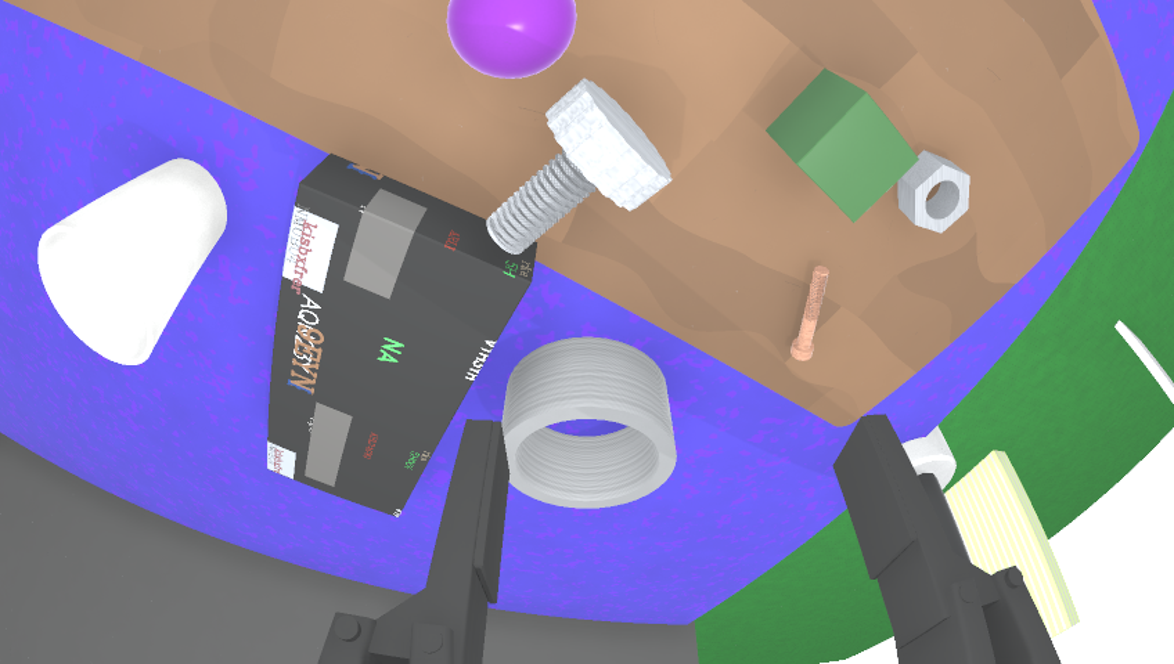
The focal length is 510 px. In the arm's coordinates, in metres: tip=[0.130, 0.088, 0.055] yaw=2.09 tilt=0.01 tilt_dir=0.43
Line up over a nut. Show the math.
Nut: pixel (944, 198)
Spot straight below the gripper: (641, 204)
Error right in the image: about 0.148 m
Error up in the image: about 0.021 m
Image right, in the arm's axes = (cos(yaw), sin(yaw)) = (cos(2.09), sin(2.09)) = (-0.496, 0.868)
Image up, in the arm's axes = (-sin(yaw), cos(yaw)) = (-0.868, -0.496)
Move = error right * image right + error up * image up = 0.148 * (-0.496, 0.868) + 0.021 * (-0.868, -0.496) = (-0.092, 0.118) m
Target = tip + move = (0.130, 0.088) + (-0.092, 0.118) = (0.038, 0.206) m
Distance to move = sqrt((-0.092)^2 + 0.118^2) = 0.150 m
Lined up already (within 0.02 m)? 0.150 >= 0.02, so no
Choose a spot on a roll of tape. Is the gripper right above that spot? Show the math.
Roll of tape: pixel (587, 393)
Spot straight below the gripper: (641, 204)
Error right in the image: about -0.021 m
Error up in the image: about -0.078 m
Image right, in the arm's axes = (cos(yaw), sin(yaw)) = (cos(2.09), sin(2.09)) = (-0.496, 0.868)
Image up, in the arm's axes = (-sin(yaw), cos(yaw)) = (-0.868, -0.496)
Move = error right * image right + error up * image up = -0.021 * (-0.496, 0.868) + (-0.078) * (-0.868, -0.496) = (0.078, 0.020) m
Target = tip + move = (0.130, 0.088) + (0.078, 0.020) = (0.208, 0.108) m
Distance to move = sqrt(0.078^2 + 0.020^2) = 0.081 m
Lined up (within 0.02 m)? 0.081 >= 0.02, so no
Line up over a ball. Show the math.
Ball: pixel (511, 33)
Spot straight below the gripper: (641, 204)
Error right in the image: about -0.047 m
Error up in the image: about 0.079 m
Image right, in the arm's axes = (cos(yaw), sin(yaw)) = (cos(2.09), sin(2.09)) = (-0.496, 0.868)
Image up, in the arm's axes = (-sin(yaw), cos(yaw)) = (-0.868, -0.496)
Move = error right * image right + error up * image up = -0.047 * (-0.496, 0.868) + 0.079 * (-0.868, -0.496) = (-0.045, -0.080) m
Target = tip + move = (0.130, 0.088) + (-0.045, -0.080) = (0.085, 0.008) m
Distance to move = sqrt((-0.045)^2 + (-0.080)^2) = 0.092 m
Lined up already (within 0.02 m)? 0.092 >= 0.02, so no
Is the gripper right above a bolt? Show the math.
Bolt: pixel (597, 159)
Spot straight below the gripper: (641, 204)
Error right in the image: about -0.022 m
Error up in the image: about 0.039 m
Image right, in the arm's axes = (cos(yaw), sin(yaw)) = (cos(2.09), sin(2.09)) = (-0.496, 0.868)
Image up, in the arm's axes = (-sin(yaw), cos(yaw)) = (-0.868, -0.496)
Move = error right * image right + error up * image up = -0.022 * (-0.496, 0.868) + 0.039 * (-0.868, -0.496) = (-0.023, -0.038) m
Target = tip + move = (0.130, 0.088) + (-0.023, -0.038) = (0.107, 0.050) m
Distance to move = sqrt((-0.023)^2 + (-0.038)^2) = 0.044 m
Lined up (within 0.02 m)? 0.044 >= 0.02, so no
